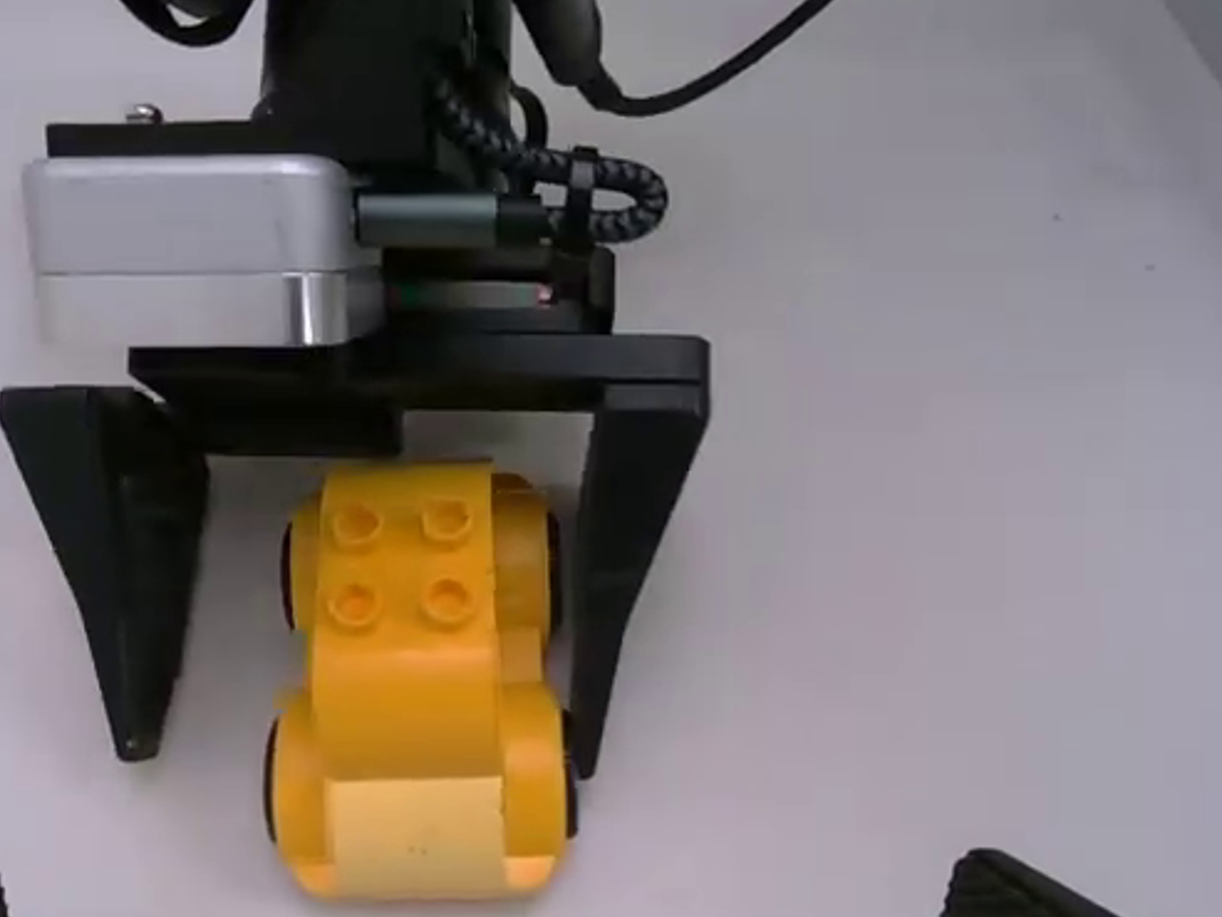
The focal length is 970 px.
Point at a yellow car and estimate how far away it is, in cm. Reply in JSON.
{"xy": [410, 700], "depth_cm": 17.1}
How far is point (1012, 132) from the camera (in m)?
0.317
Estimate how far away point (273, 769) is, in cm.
18.4
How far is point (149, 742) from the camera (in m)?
0.205
